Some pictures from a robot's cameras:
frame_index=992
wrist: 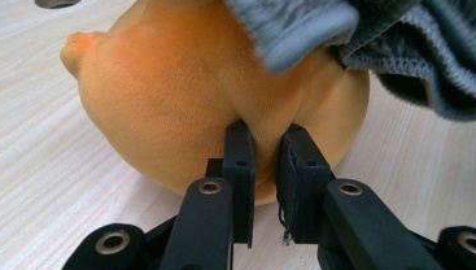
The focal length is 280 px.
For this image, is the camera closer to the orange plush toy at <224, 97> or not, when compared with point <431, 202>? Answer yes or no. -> yes
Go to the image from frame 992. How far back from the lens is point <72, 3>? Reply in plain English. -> The range from the camera to point <72, 3> is 32.4 centimetres.
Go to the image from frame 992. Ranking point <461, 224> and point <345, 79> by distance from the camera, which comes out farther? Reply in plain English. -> Comparing point <461, 224> with point <345, 79>, the object at greater depth is point <461, 224>.
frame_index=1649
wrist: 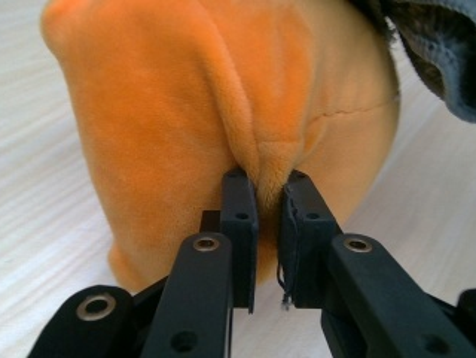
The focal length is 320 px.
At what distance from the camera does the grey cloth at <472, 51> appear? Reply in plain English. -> Seen from the camera, the grey cloth at <472, 51> lies at a depth of 9.9 centimetres.
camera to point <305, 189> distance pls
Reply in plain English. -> The estimated depth of point <305, 189> from the camera is 9.1 centimetres.
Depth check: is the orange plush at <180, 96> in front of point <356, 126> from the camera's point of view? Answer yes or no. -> yes
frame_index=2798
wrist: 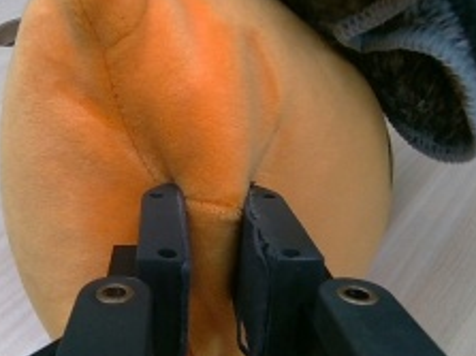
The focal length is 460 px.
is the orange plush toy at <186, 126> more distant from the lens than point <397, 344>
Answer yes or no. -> yes
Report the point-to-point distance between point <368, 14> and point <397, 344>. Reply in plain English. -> The real-world distance between point <368, 14> and point <397, 344> is approximately 8.4 centimetres.
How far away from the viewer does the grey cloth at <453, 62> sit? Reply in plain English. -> From the viewpoint of this photo, the grey cloth at <453, 62> is 12.8 centimetres away.
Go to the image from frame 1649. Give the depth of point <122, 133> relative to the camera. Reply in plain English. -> Point <122, 133> appears at a camera distance of 9.8 centimetres.
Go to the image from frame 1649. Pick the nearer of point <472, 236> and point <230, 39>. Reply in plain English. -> Checking point <472, 236> against point <230, 39>, the one with less depth is point <230, 39>.
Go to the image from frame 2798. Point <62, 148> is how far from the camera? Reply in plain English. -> Point <62, 148> has a depth from the camera of 9.4 centimetres.
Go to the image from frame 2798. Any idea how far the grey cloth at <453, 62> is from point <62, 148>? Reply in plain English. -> Going straight from the grey cloth at <453, 62> to point <62, 148> covers 10.0 centimetres.
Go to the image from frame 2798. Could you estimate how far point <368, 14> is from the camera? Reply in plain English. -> Looking through the camera, point <368, 14> is about 11.9 centimetres away.
